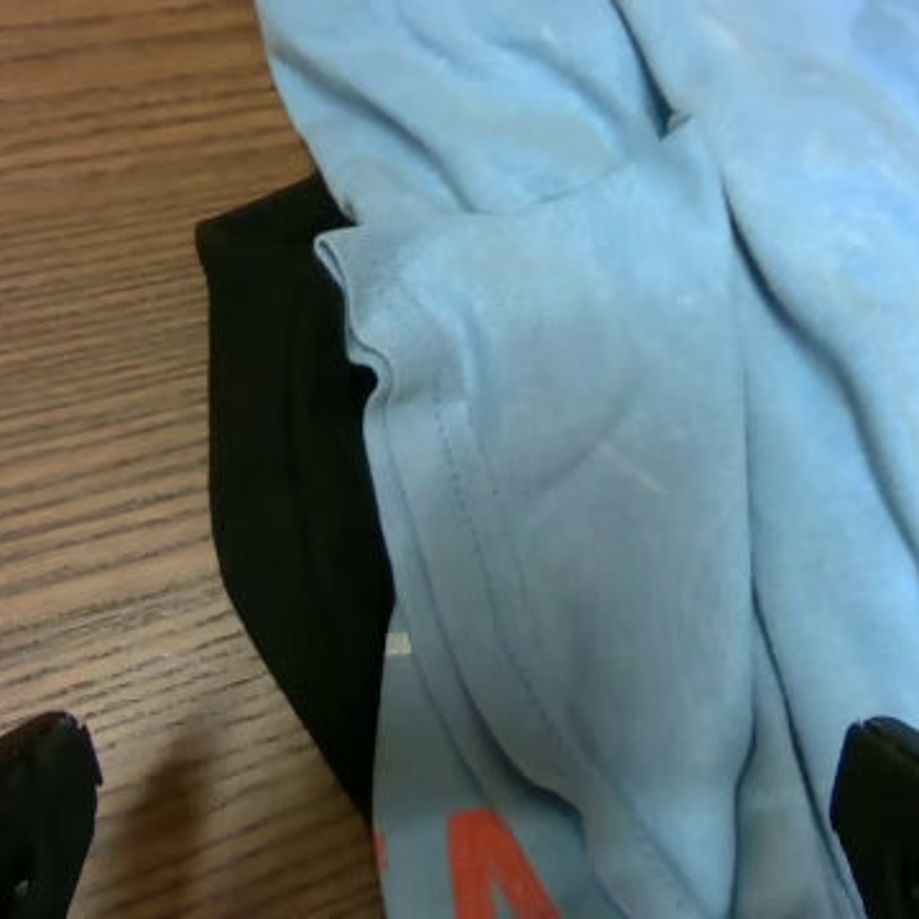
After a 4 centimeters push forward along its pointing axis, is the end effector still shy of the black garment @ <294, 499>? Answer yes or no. Yes
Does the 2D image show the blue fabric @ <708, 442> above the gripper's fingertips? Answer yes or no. Yes
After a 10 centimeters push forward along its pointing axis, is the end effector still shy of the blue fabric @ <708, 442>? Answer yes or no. No
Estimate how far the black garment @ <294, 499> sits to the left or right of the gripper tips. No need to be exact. 3 centimeters to the left
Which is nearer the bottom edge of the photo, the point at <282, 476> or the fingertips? The fingertips
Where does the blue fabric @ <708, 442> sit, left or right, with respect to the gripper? Right
